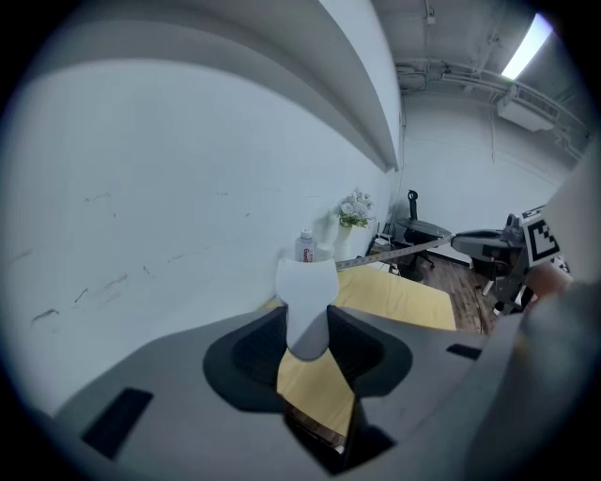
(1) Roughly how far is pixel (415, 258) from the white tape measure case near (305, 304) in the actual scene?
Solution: Close to 97.0 in.
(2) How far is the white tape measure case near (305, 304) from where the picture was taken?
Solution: 4.3 in.
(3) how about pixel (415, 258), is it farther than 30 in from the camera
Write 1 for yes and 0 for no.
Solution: 1
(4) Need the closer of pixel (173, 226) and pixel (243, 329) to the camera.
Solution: Going with pixel (243, 329).
